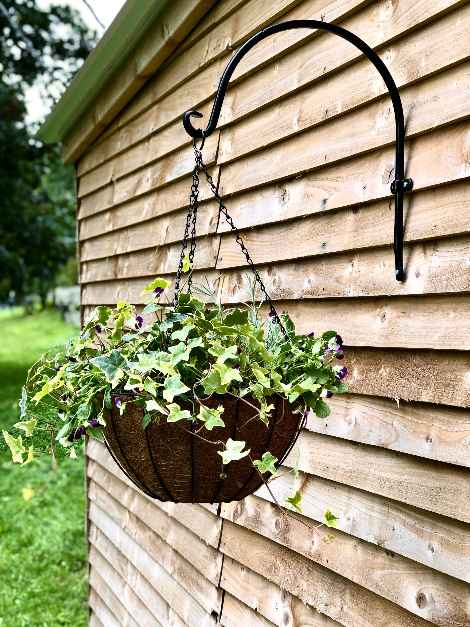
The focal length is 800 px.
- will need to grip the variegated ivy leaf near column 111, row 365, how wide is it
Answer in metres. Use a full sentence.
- To grasp the variegated ivy leaf near column 111, row 365, the gripper must open about 0.06 metres.
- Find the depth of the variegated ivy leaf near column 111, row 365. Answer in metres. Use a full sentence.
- The z-distance from the camera to the variegated ivy leaf near column 111, row 365 is 1.31 metres.
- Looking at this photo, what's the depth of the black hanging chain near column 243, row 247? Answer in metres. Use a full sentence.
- The black hanging chain near column 243, row 247 lies at roughly 1.49 metres from the camera.
